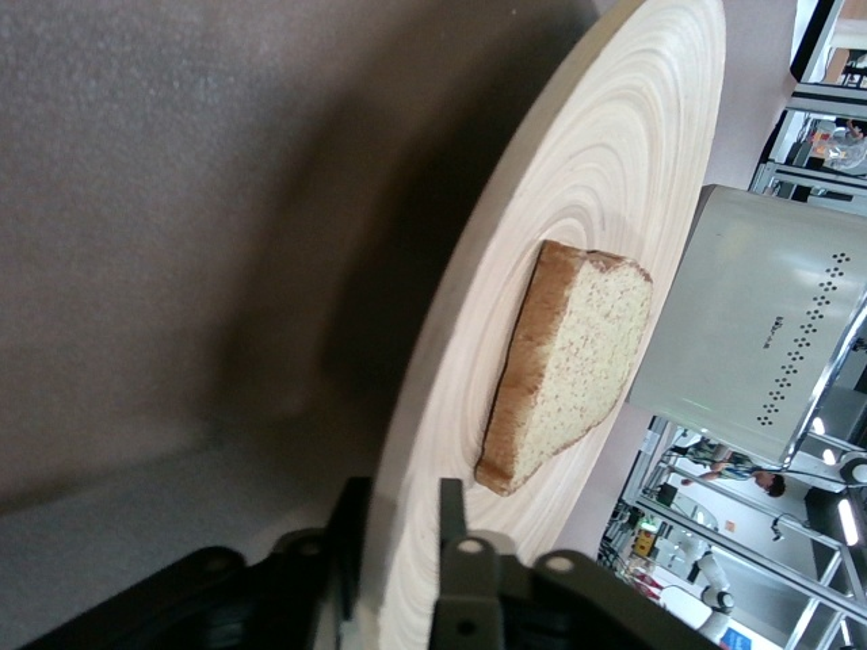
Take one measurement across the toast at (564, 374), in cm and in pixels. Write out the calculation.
Physical size: about 11.3 cm
Edges: (534, 475), (603, 252)
Apparent size = sqrt((603 - 534)^2 + (475 - 252)^2) = 233 px
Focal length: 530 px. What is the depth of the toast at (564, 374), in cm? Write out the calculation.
Distance from the camera = focal length * physical size / apparent size = 530 * 11.3 / 233 = 25.7 cm
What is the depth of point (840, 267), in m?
0.453
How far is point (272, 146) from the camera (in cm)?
11.2
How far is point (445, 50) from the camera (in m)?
0.147
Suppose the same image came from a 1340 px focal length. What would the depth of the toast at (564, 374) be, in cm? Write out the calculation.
Distance from the camera = focal length * physical size / apparent size = 1340 * 11.3 / 233 = 65.0 cm
